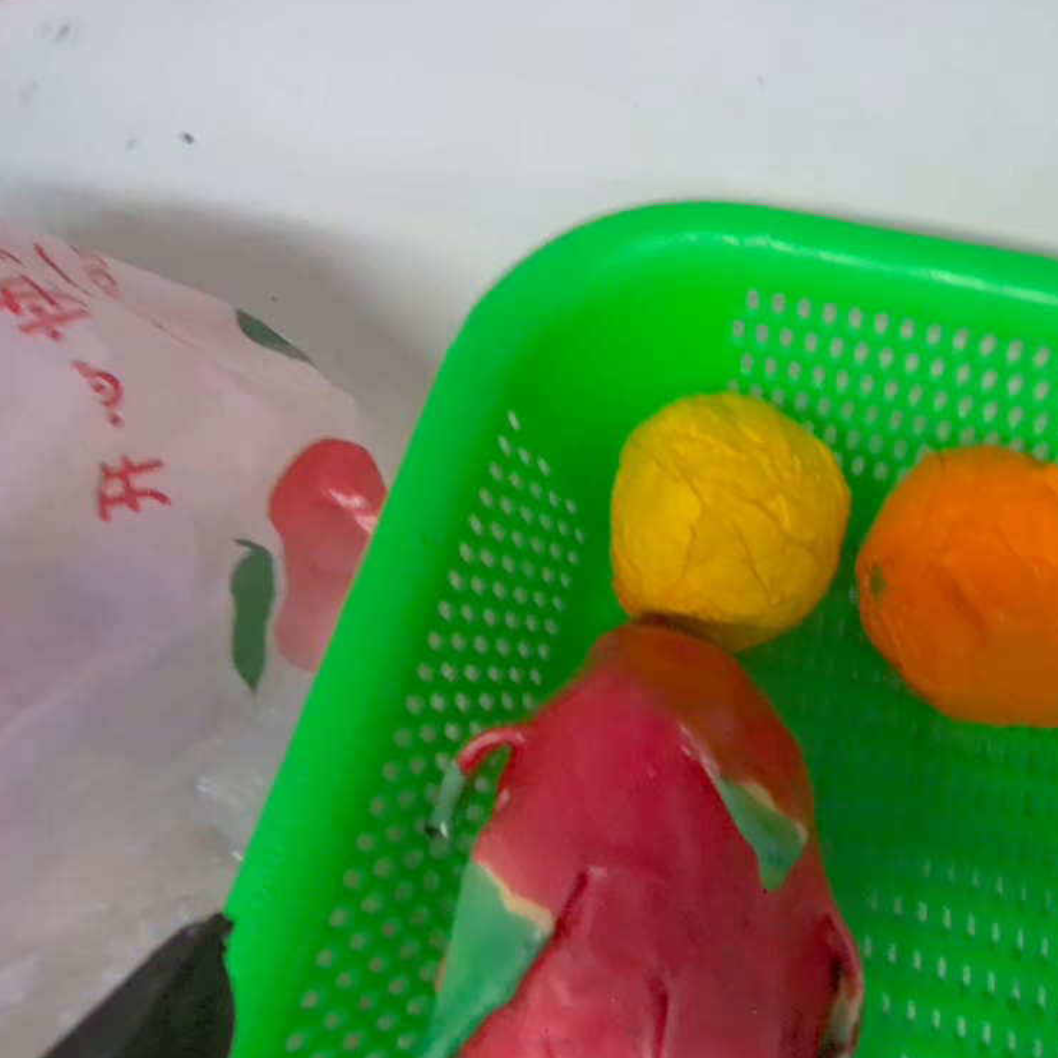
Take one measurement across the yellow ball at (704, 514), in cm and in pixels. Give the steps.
True span ≈ 6.5 cm
Endpoints: (612, 490), (841, 551)
Span in pixels = √((841 − 612)² + (551 − 490)²) = 237 px
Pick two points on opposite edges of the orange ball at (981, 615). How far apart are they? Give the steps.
True span ≈ 6.7 cm
Endpoints: (945, 714), (1040, 461)
Span in pixels = √((1040 − 945)² + (714 − 461)²) = 270 px
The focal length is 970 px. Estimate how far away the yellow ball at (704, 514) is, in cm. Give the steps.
Distance = focal length × true span / span in pixels = 970 × 6.5 / 237 = 26.6 cm
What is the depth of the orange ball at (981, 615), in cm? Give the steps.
Distance = focal length × true span / span in pixels = 970 × 6.7 / 270 = 24.1 cm
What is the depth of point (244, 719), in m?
0.218
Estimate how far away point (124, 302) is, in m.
0.233
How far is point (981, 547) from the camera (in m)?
0.247
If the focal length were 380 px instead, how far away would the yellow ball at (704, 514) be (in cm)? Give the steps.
Distance = focal length × true span / span in pixels = 380 × 6.5 / 237 = 10.4 cm
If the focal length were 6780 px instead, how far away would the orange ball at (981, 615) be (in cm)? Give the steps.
Distance = focal length × true span / span in pixels = 6780 × 6.7 / 270 = 168.2 cm
